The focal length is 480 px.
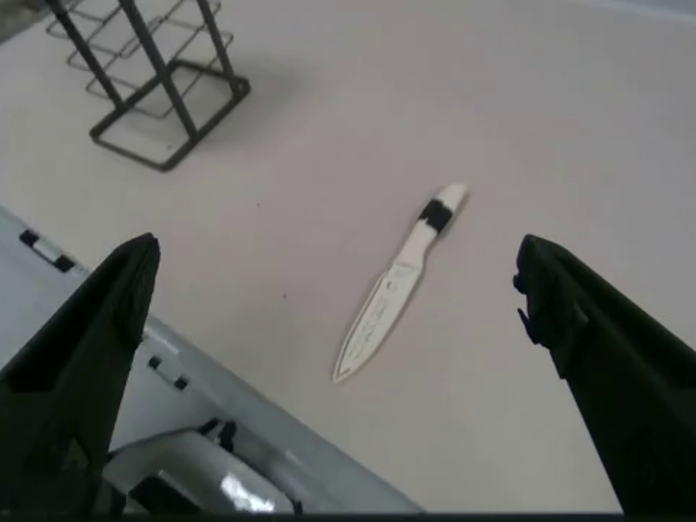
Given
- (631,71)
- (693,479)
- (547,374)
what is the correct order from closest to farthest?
1. (693,479)
2. (547,374)
3. (631,71)

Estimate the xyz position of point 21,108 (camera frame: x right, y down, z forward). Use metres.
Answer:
(-0.377, -0.177, 0.512)

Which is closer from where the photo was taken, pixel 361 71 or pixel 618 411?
pixel 618 411

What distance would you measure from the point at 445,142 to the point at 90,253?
1.089 feet

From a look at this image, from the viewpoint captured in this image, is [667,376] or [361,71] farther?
[361,71]

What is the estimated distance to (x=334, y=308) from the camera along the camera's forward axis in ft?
1.187

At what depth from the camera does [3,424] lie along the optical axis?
62 millimetres

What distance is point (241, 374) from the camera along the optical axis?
343 mm

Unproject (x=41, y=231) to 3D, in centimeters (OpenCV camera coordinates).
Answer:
(-29.0, -2.8, 42.3)

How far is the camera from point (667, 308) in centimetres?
34.1

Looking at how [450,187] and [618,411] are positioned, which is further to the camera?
[450,187]

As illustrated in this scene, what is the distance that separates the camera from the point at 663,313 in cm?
33.9

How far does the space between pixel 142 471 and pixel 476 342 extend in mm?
729

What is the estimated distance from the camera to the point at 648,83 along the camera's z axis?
0.435 metres

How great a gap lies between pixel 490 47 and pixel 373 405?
365 mm

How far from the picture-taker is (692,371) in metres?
0.081

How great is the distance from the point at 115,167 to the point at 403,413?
357 mm

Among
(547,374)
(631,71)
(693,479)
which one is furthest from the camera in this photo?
(631,71)

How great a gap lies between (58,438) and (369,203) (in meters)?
0.351

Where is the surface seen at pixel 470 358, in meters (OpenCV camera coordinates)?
(0.083, 0.068, 0.335)

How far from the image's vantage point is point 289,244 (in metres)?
0.392

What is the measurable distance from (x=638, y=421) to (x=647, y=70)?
1.529 feet

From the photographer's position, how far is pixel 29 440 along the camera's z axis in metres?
0.060
